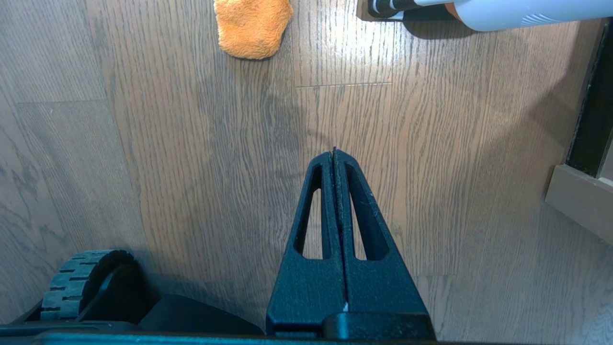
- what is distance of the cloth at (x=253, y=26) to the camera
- Somewhere near 35.7 centimetres.
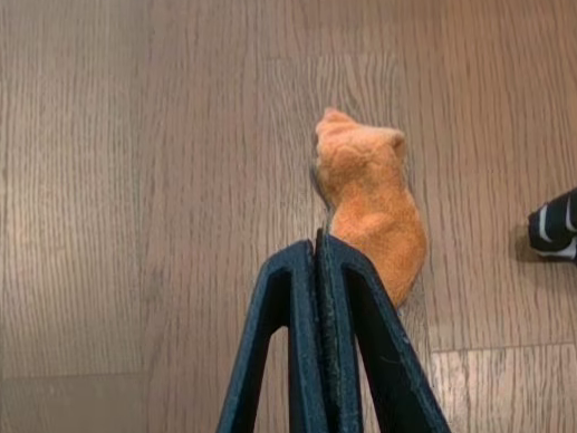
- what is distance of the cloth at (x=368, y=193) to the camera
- Somewhere near 62.4 centimetres.
